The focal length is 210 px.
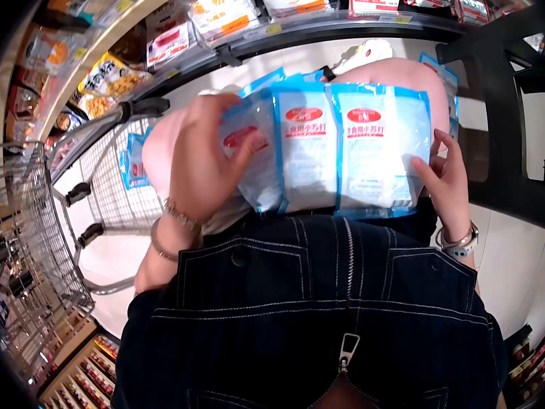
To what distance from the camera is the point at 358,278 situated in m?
0.148

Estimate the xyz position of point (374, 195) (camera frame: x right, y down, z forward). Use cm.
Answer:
(13.6, -1.2, 25.8)

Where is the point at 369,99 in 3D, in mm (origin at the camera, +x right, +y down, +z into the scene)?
(114, -126, 209)

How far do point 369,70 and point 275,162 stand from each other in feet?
0.674

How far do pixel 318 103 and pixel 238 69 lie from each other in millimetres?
361

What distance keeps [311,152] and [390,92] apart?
0.431ft

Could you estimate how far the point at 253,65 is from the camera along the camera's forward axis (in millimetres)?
459

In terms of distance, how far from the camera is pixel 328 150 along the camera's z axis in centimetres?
25.6

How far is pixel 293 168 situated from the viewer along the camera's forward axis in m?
0.264

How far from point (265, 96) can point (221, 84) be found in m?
0.351

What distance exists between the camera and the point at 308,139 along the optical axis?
0.820 ft

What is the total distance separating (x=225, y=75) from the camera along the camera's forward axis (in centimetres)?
47.5

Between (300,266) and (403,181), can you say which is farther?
(403,181)

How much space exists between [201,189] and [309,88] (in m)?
0.173

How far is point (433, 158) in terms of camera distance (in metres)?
0.223

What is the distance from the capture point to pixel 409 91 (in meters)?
0.195

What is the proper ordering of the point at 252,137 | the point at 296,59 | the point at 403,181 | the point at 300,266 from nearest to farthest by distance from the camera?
the point at 300,266
the point at 252,137
the point at 403,181
the point at 296,59

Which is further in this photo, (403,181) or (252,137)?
(403,181)

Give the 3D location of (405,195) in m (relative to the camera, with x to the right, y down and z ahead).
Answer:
(0.182, -0.012, 0.246)

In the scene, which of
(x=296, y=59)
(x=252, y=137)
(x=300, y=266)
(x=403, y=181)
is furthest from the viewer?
(x=296, y=59)

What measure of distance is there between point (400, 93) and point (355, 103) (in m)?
0.066

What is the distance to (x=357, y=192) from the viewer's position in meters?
0.262
